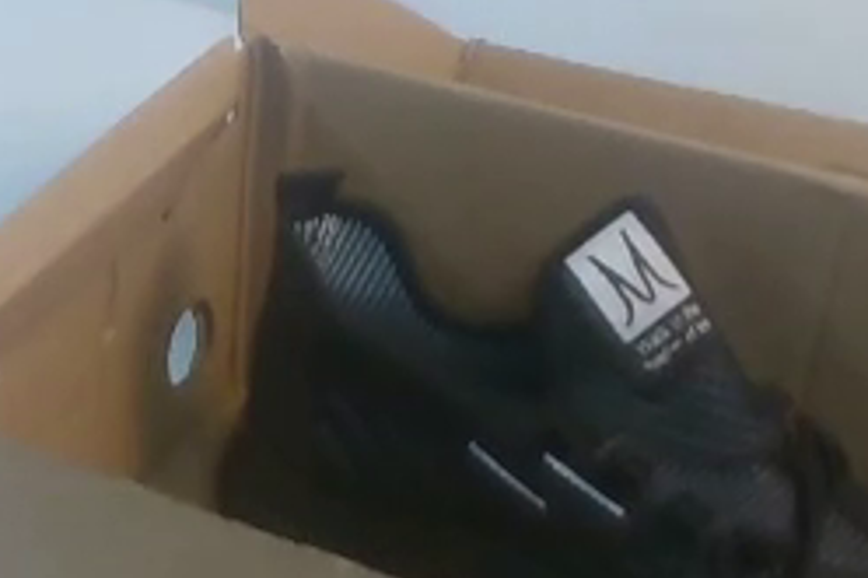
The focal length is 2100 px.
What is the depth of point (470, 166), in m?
0.615
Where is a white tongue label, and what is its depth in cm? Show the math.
Location: (645, 299)
Edges: (595, 232), (681, 347)
Apparent size = √((681 - 595)² + (347 - 232)²) = 144 px
True size ≈ 3.8 cm
Distance from the camera = focal length × true size / apparent size = 2100 × 3.8 / 144 = 55.4 cm
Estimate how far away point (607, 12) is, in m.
0.853
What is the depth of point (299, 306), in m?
0.590
